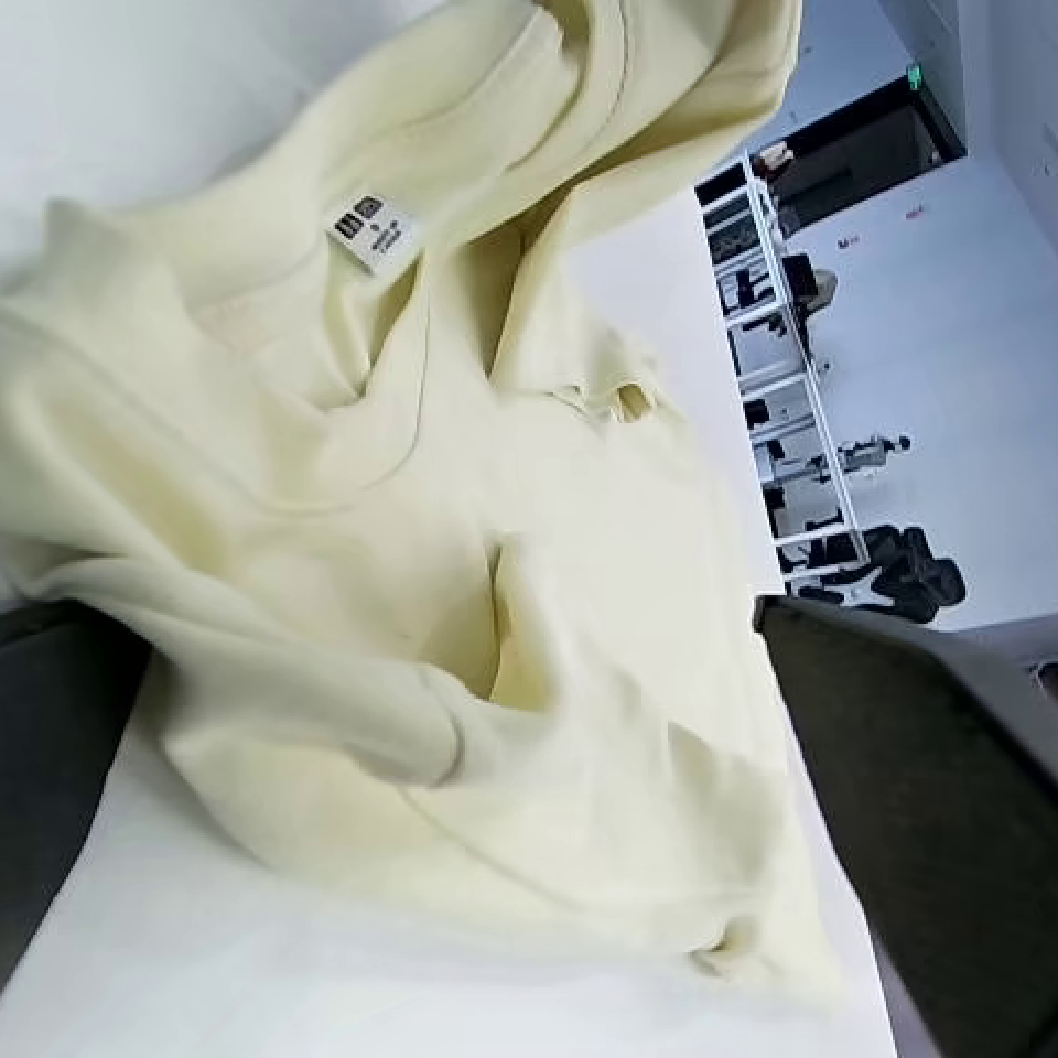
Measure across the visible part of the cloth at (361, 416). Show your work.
True span ≈ 15.5 cm
Opposite edges: (350, 71), (378, 897)
Apparent span = √((378 - 350)² + (897 - 71)²) = 826 px
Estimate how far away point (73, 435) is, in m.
0.08
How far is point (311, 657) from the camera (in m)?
0.08
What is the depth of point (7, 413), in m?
0.08
